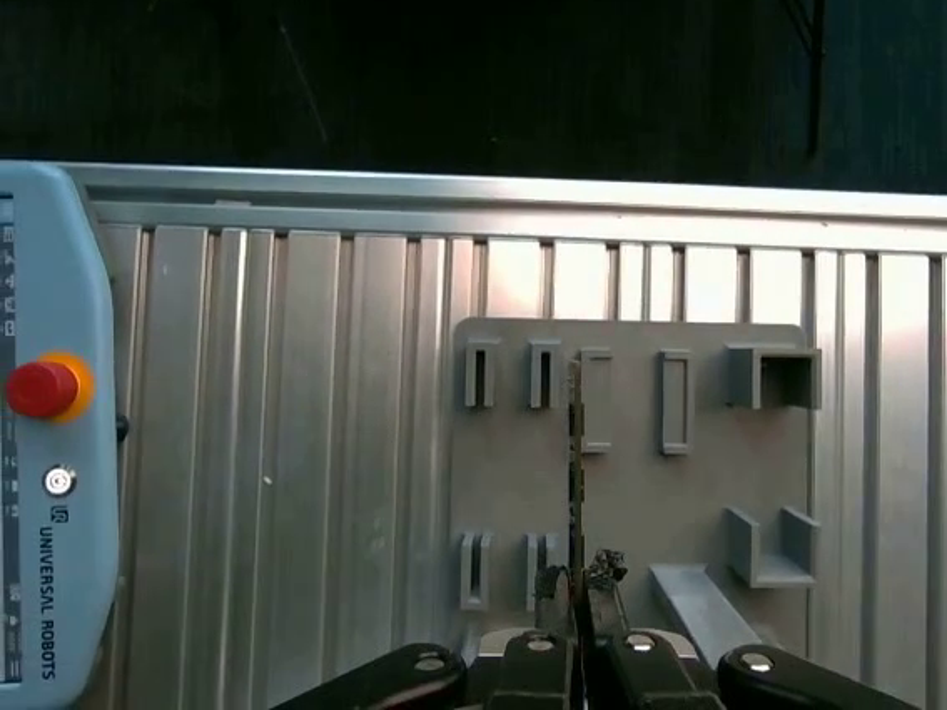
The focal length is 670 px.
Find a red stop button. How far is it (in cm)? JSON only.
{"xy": [42, 388], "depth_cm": 33.1}
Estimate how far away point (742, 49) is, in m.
1.22
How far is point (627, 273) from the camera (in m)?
0.40
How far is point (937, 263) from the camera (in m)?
0.40
